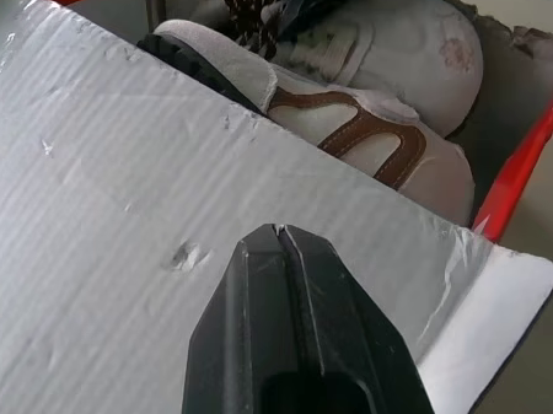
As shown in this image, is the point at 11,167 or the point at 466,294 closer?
the point at 466,294

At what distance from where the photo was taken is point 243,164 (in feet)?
0.439

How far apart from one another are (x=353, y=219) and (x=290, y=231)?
0.032 m

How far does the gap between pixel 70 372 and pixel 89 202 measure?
0.158 feet

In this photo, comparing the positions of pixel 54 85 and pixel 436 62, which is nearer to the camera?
pixel 54 85

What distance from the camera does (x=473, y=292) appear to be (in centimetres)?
11.4

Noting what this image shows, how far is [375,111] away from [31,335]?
5.67 inches

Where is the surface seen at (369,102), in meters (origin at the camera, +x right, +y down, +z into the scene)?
(0.036, -0.041, 0.194)

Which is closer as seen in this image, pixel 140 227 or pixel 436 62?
pixel 140 227

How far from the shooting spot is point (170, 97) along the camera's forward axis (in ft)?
0.474

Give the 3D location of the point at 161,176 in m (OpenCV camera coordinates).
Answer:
(-0.033, -0.009, 0.136)

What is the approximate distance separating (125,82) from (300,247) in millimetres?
94

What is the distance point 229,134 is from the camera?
137 millimetres

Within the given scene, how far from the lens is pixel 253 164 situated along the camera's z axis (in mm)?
133

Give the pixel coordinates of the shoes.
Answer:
(386, 144)

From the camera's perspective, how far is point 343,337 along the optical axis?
0.064 metres

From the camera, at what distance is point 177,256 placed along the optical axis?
5.05 inches

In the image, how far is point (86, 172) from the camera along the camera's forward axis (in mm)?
141
